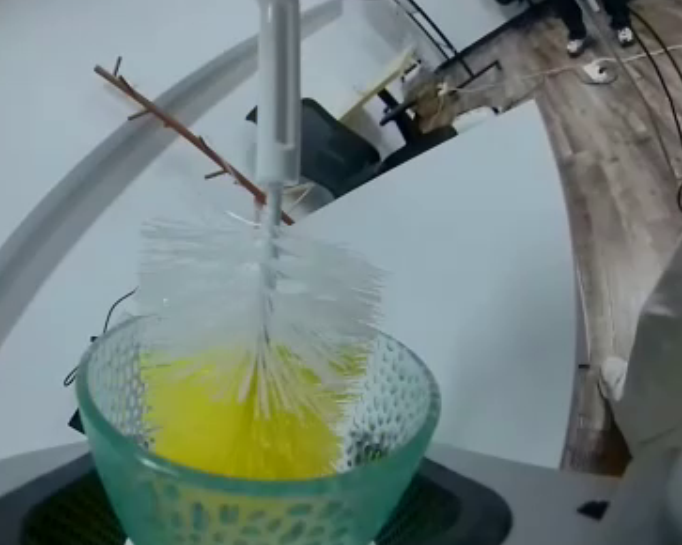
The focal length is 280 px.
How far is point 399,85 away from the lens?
8.534 feet

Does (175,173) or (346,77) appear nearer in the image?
(175,173)

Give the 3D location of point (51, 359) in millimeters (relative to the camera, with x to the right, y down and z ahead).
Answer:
(-952, 293, 597)

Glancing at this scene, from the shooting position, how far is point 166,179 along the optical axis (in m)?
1.02

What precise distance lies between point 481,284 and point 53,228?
1234mm

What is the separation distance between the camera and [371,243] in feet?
1.63

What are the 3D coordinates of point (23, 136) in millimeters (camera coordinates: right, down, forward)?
(-1038, -530, 533)

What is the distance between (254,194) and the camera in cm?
108.6

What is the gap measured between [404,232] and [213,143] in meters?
1.15

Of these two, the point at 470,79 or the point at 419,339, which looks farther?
the point at 470,79

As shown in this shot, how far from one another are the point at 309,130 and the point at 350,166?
28.1 cm

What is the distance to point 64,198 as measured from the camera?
0.70m

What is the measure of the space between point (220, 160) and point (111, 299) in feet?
2.24

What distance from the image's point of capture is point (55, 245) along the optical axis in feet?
2.21

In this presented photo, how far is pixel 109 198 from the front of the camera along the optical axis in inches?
33.27

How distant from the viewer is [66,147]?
646 millimetres

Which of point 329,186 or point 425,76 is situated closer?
point 329,186

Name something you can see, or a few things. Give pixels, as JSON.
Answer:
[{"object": "green dimpled glass cup", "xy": [252, 544]}]
